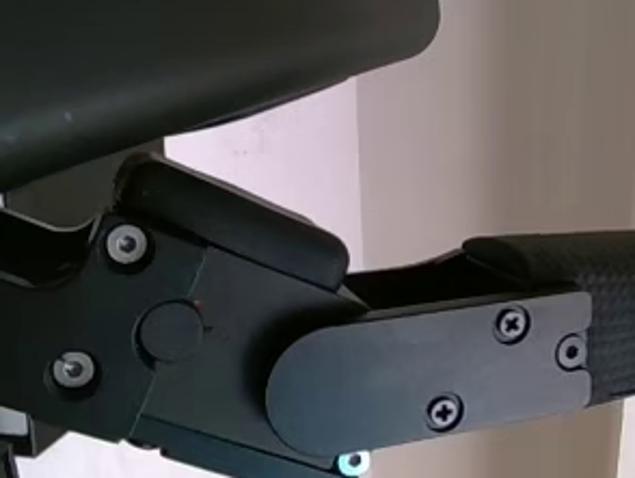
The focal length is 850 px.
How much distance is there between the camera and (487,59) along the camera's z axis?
225mm

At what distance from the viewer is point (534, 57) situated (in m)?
0.220

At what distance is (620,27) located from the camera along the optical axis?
8.17 inches

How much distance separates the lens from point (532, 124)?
226 millimetres
